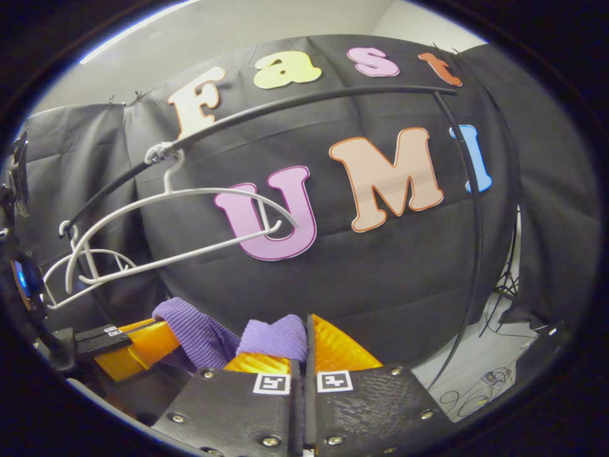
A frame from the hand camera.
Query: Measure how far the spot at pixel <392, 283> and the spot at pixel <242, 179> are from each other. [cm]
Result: 60.9 centimeters
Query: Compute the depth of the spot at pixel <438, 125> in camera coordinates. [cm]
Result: 49.8 centimeters
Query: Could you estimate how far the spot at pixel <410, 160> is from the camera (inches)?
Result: 20.5 inches
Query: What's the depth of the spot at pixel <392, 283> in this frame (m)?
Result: 0.608 meters
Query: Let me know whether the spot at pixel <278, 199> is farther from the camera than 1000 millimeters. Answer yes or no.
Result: No
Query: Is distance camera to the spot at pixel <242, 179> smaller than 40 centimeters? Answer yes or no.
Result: No
